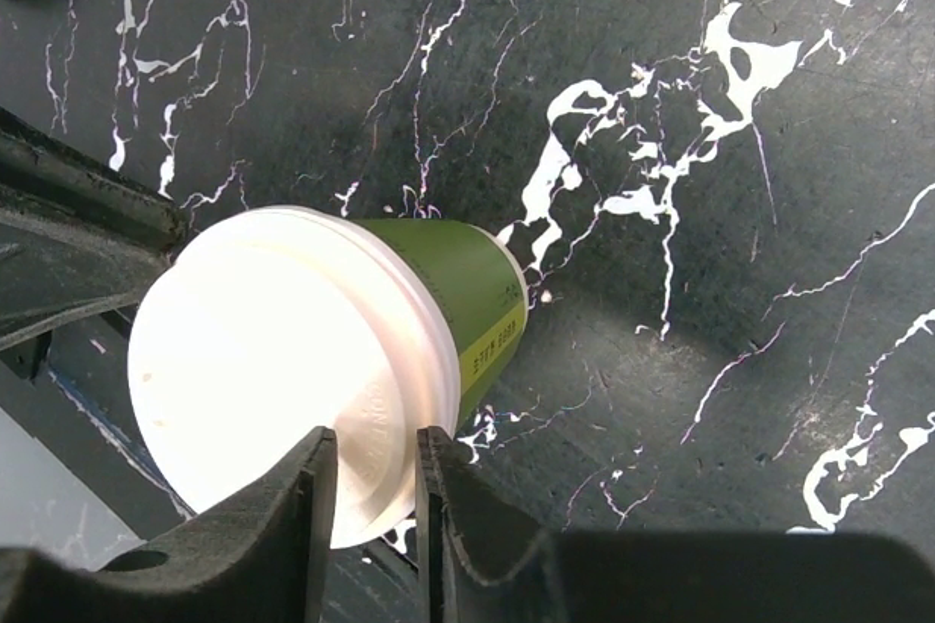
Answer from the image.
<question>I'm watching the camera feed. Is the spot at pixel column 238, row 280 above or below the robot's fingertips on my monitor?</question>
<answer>Above.</answer>
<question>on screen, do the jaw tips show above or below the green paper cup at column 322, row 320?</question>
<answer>Below.</answer>
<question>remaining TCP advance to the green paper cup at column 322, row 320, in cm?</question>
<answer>1.7 cm.</answer>
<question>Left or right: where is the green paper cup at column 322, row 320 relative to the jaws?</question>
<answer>Left.</answer>
